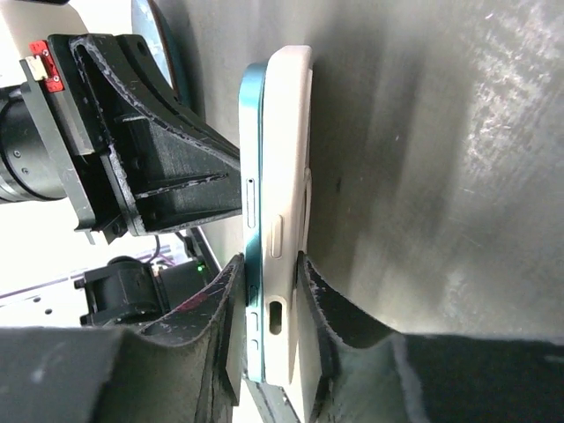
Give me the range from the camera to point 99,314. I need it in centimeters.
37.5
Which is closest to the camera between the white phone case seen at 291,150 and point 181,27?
white phone case seen at 291,150
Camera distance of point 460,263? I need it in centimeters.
11.4
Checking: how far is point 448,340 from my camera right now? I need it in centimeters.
3.4
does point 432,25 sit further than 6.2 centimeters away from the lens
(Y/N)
Y
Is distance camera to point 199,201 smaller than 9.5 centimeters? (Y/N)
N
